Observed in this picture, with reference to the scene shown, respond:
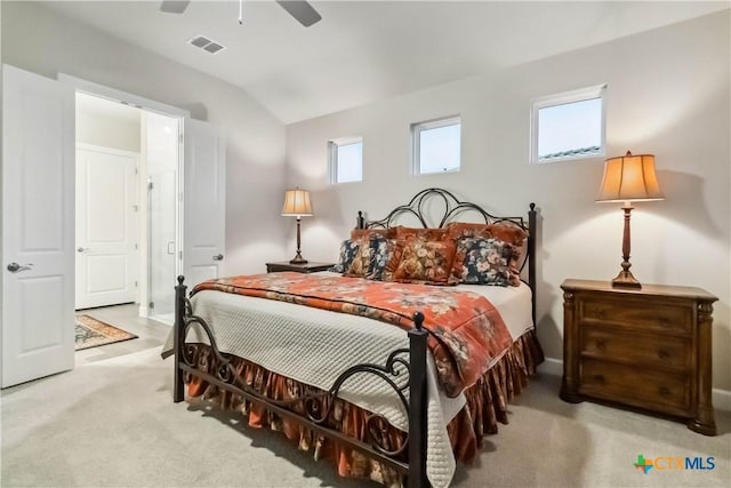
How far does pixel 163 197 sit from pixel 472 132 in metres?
3.93

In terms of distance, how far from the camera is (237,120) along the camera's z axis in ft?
14.2

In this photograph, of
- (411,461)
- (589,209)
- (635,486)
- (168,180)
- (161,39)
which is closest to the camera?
(411,461)

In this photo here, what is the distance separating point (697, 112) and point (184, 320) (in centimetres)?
384

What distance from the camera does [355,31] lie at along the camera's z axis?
3.12 meters

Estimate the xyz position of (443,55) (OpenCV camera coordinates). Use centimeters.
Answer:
(72, -173, 320)

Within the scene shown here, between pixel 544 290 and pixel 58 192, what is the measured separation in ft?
13.5

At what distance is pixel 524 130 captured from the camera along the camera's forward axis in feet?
10.1

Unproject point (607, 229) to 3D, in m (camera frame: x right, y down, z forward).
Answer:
(1.88, -0.12, 2.72)

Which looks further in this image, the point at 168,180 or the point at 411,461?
the point at 168,180

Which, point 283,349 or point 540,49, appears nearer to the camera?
point 283,349

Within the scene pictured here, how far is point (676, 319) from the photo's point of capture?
2.12 metres

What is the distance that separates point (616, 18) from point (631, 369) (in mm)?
2479

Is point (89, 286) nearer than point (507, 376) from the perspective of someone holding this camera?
No

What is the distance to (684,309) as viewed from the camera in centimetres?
209

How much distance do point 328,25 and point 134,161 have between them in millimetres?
4388

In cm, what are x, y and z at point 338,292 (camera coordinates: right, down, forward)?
(-16, 28, 204)

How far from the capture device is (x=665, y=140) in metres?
2.53

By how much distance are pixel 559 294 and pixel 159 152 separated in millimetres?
4985

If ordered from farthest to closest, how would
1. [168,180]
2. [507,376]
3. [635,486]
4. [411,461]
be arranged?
1. [168,180]
2. [507,376]
3. [635,486]
4. [411,461]

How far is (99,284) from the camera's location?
5.30 metres

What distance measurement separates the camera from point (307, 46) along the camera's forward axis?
340cm

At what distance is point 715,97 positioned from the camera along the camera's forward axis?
2.39 metres
